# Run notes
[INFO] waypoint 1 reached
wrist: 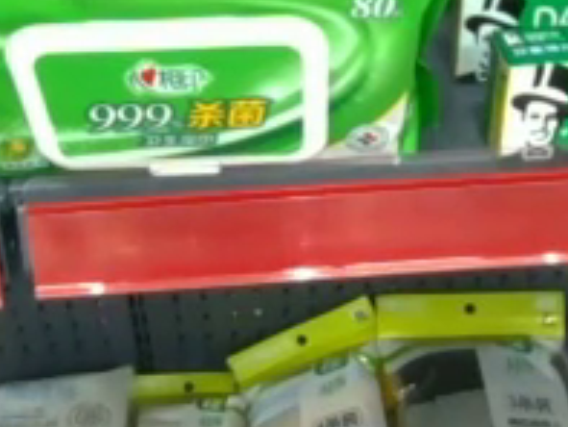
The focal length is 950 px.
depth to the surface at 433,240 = 40 cm.
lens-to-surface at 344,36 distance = 35 cm.
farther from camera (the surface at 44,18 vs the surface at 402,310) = The surface at 402,310.
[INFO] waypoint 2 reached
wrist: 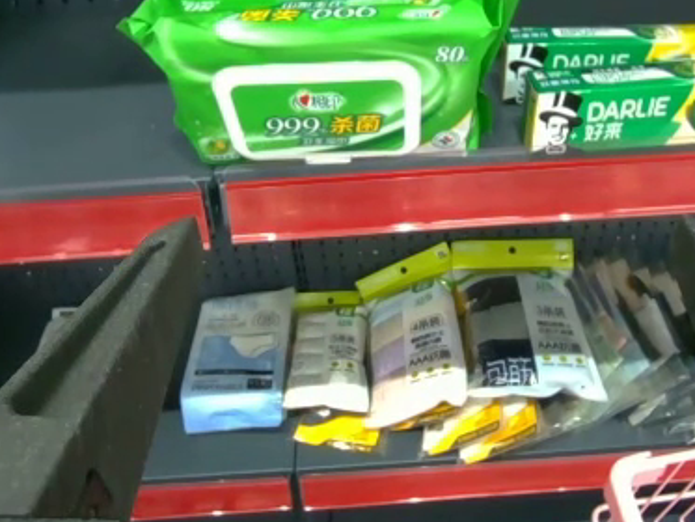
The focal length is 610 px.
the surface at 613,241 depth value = 82 cm.
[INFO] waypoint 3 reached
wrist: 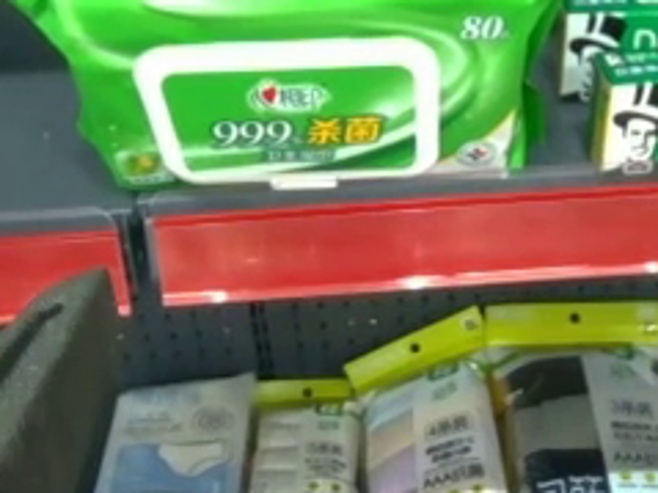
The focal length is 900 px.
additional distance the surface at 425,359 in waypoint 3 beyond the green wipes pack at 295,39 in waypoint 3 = 45 cm.
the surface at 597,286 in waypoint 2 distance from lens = 79 cm.
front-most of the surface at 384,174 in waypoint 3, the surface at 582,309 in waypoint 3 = The surface at 384,174 in waypoint 3.
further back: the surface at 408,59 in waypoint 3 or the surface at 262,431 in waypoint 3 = The surface at 262,431 in waypoint 3.
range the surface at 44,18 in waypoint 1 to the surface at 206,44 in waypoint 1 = 6 cm.
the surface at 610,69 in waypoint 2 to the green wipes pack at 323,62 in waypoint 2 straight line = 19 cm.
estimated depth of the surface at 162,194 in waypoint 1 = 40 cm.
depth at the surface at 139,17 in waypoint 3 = 34 cm.
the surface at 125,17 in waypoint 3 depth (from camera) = 34 cm.
